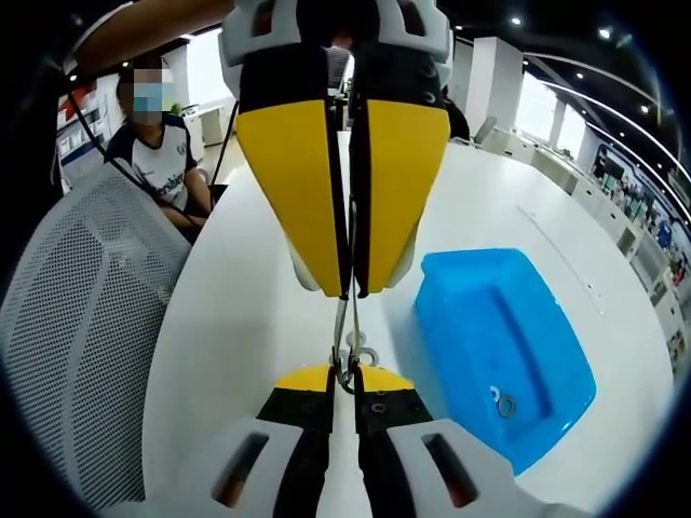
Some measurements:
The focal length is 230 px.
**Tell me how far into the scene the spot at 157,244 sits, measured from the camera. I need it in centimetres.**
Depth: 19 cm.

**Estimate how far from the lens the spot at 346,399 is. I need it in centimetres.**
Roughly 14 cm.

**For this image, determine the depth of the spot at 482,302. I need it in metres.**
I'd estimate 0.20 m.

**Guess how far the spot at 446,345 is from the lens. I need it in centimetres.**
It's roughly 14 cm from the lens.

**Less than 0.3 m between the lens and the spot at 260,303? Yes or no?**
Yes

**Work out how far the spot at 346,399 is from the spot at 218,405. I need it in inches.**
Close to 4 in.

